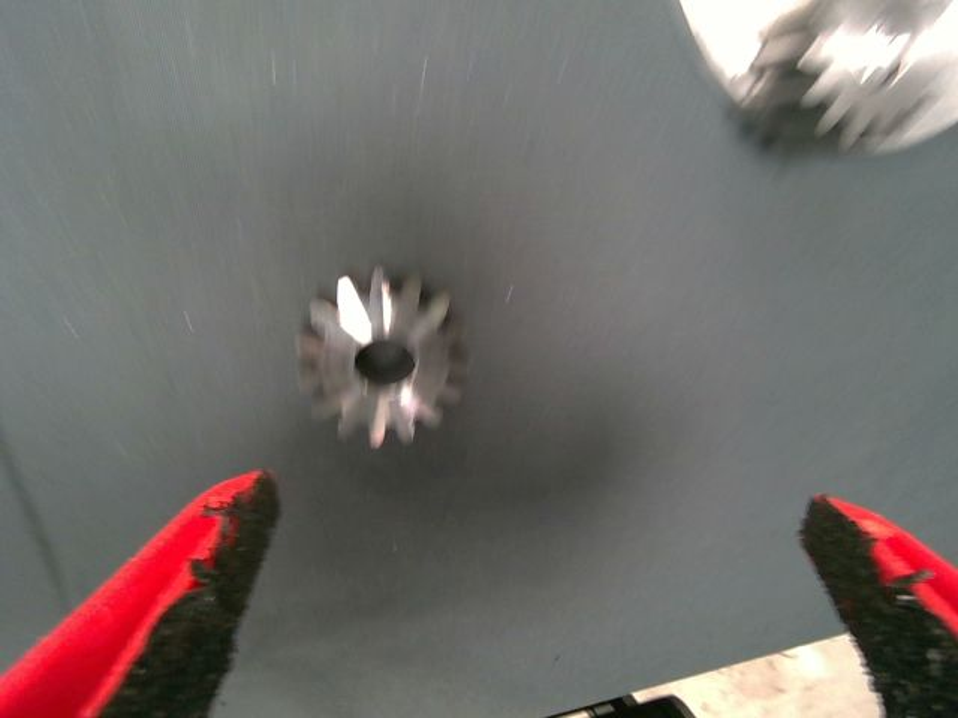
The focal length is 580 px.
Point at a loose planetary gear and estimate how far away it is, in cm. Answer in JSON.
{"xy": [383, 359], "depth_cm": 14.6}
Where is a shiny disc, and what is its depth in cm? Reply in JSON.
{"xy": [719, 39], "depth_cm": 15.7}
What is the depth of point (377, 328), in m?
0.143
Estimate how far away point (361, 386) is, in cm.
14.7
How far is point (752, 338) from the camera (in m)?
0.194
